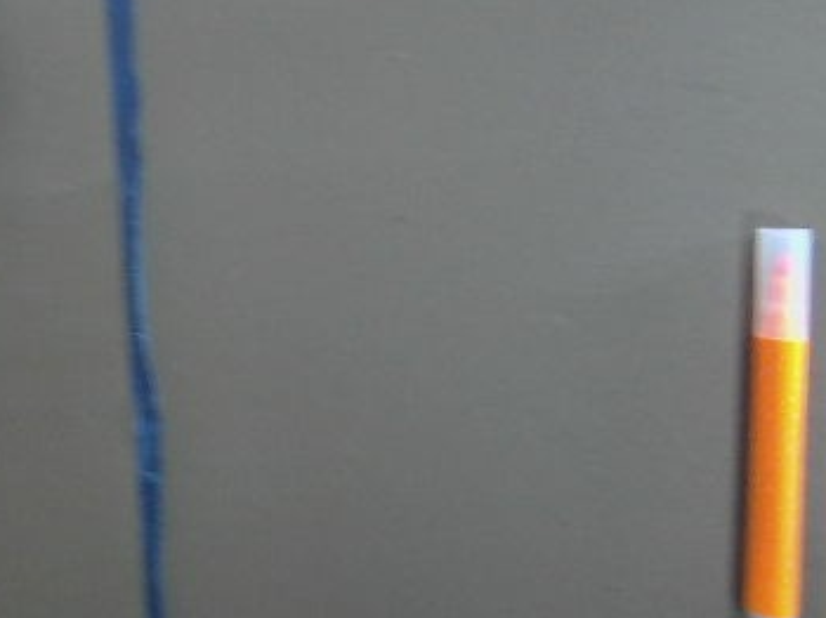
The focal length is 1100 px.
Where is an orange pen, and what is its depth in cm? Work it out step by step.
Location: (782, 248)
Edge pixels: (749, 429), (806, 431)
Apparent span = √((806 - 749)² + (431 - 429)²) = 57 px
True span ≈ 1.8 cm
Depth = focal length · true span / apparent span = 1100 · 1.8 / 57 = 34.7 cm
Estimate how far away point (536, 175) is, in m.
0.364
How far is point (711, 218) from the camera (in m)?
0.363
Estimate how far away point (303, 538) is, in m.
0.375
